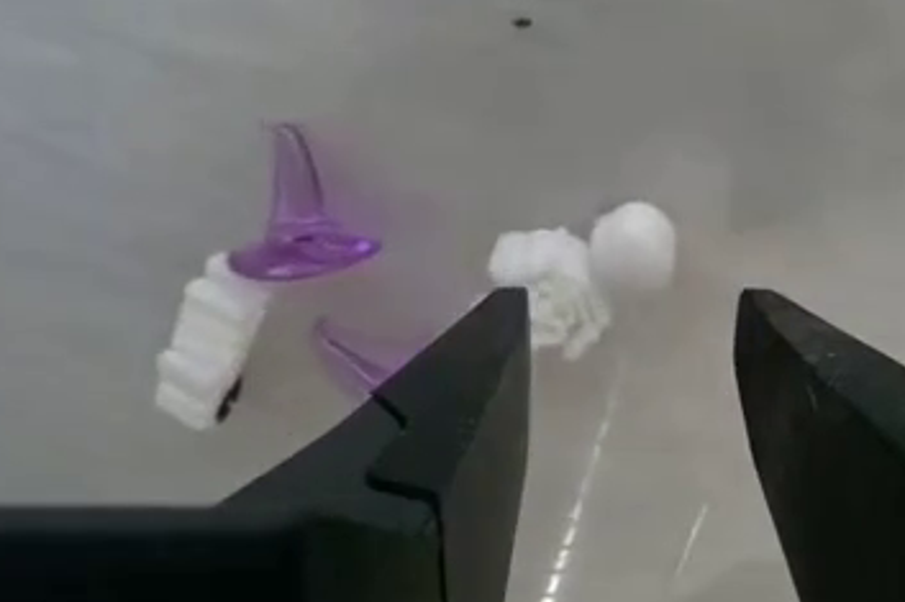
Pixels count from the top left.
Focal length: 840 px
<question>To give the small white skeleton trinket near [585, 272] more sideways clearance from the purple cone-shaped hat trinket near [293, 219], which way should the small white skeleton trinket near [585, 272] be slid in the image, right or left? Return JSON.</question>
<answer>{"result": "right"}</answer>
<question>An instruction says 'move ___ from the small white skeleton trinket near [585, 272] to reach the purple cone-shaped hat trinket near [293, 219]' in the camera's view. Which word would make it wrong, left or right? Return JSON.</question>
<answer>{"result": "right"}</answer>
